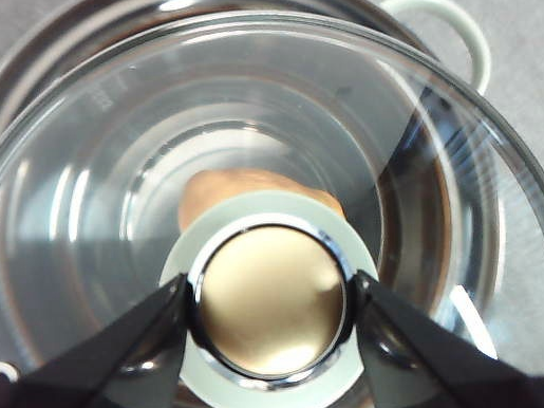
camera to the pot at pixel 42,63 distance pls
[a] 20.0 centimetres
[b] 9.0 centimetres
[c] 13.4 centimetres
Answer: a
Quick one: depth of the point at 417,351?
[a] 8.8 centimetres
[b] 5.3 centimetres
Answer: a
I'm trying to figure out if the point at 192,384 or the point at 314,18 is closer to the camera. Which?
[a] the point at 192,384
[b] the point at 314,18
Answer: a
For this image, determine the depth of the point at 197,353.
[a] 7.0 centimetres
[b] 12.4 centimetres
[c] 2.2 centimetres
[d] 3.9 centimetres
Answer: b
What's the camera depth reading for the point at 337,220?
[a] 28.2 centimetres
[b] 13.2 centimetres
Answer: b
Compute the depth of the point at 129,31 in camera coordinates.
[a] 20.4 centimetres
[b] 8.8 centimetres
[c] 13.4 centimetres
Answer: a
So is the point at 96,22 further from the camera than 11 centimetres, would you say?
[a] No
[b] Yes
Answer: b
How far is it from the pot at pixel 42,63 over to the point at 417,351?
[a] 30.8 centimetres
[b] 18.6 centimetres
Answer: b
